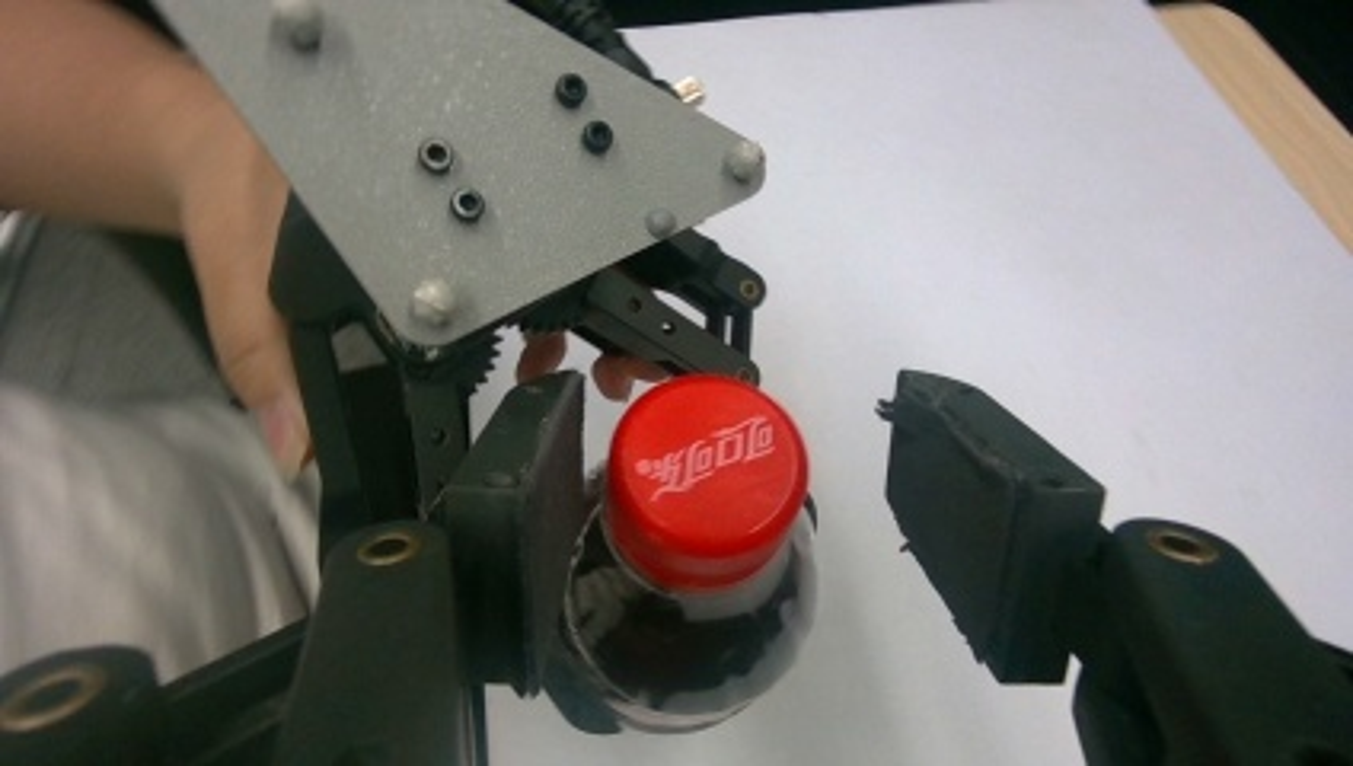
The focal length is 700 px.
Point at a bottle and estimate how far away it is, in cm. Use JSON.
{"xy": [694, 582], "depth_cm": 11.2}
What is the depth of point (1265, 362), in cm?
35.7
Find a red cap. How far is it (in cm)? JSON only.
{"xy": [706, 470], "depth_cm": 10.7}
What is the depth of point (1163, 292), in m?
0.377
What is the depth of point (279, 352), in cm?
14.6
